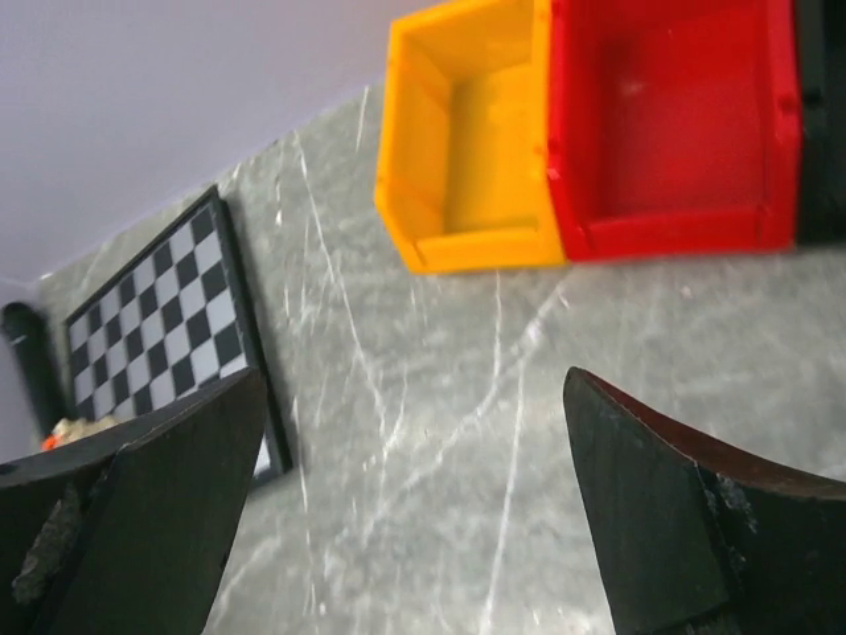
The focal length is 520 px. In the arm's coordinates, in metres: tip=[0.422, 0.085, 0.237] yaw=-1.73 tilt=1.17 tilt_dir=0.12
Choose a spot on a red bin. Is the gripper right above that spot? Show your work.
Red bin: at (666, 126)
Spot straight below the gripper: (615, 407)
Gap right in the picture ≈ 0.047 m
Gap up in the picture ≈ 0.182 m
Picture right, in the arm's axes = (cos(yaw), sin(yaw)) = (cos(-1.73), sin(-1.73)) = (-0.159, -0.987)
Picture up, in the arm's axes = (-sin(yaw), cos(yaw)) = (0.987, -0.159)
Move = gap right · picture right + gap up · picture up = 0.047 · (-0.159, -0.987) + 0.182 · (0.987, -0.159) = (0.172, -0.075) m
Goal = tip + move = (0.422, 0.085) + (0.172, -0.075) = (0.594, 0.010) m
Length of the move = √(0.172² + (-0.075)²) = 0.188 m
Lined up (within 0.02 m)? 0.188 ≥ 0.02, so no
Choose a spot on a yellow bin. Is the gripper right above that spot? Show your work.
Yellow bin: at (463, 147)
Spot straight below the gripper: (615, 407)
Gap right in the picture ≈ -0.102 m
Gap up in the picture ≈ 0.207 m
Picture right, in the arm's axes = (cos(yaw), sin(yaw)) = (cos(-1.73), sin(-1.73)) = (-0.159, -0.987)
Picture up, in the arm's axes = (-sin(yaw), cos(yaw)) = (0.987, -0.159)
Move = gap right · picture right + gap up · picture up = -0.102 · (-0.159, -0.987) + 0.207 · (0.987, -0.159) = (0.221, 0.068) m
Goal = tip + move = (0.422, 0.085) + (0.221, 0.068) = (0.643, 0.153) m
Length of the move = √(0.221² + 0.068²) = 0.231 m
Lined up (within 0.02 m)? 0.231 ≥ 0.02, so no
